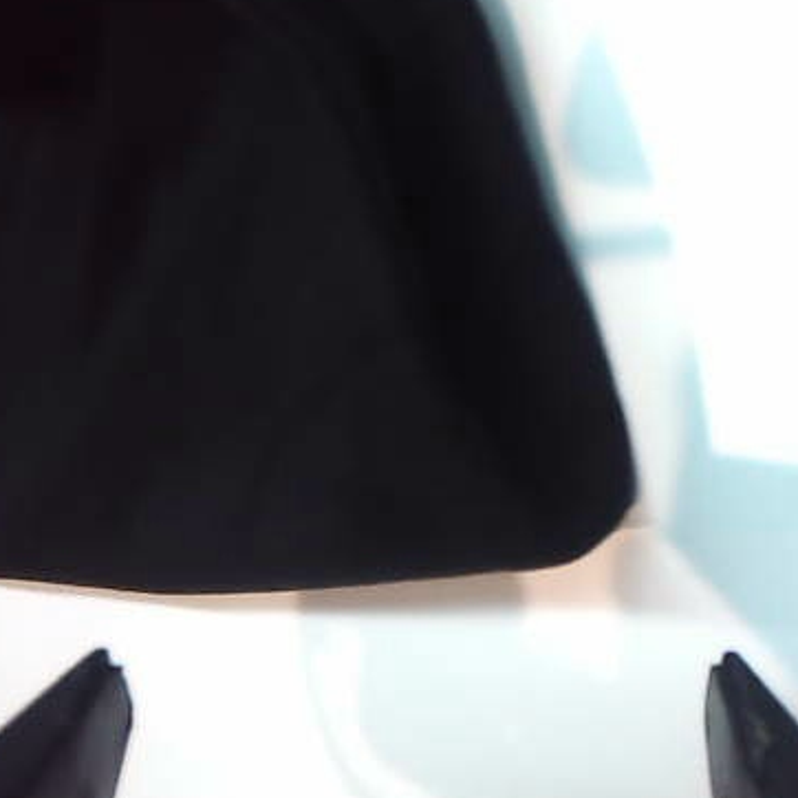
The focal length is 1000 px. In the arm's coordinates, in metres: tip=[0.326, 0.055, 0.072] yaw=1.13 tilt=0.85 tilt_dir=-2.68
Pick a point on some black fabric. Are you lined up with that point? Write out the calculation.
Black fabric: at (188, 296)
Going straight down, the gripper lands at: (683, 573)
Offset right in the picture ≈ -0.102 m
Offset up in the picture ≈ 0.031 m
Picture right, in the arm's axes = (cos(yaw), sin(yaw)) = (cos(1.13), sin(1.13)) = (0.427, 0.904)
Picture up, in the arm's axes = (-sin(yaw), cos(yaw)) = (-0.904, 0.427)
Move = offset right × picture right + offset up × picture up = -0.102 × (0.427, 0.904) + 0.031 × (-0.904, 0.427) = (-0.072, -0.079) m
Target = tip + move = (0.326, 0.055) + (-0.072, -0.079) = (0.254, -0.024) m
Length of the move = √((-0.072)² + (-0.079)²) = 0.107 m
Lined up (within 0.02 m)? 0.107 ≥ 0.02, so no
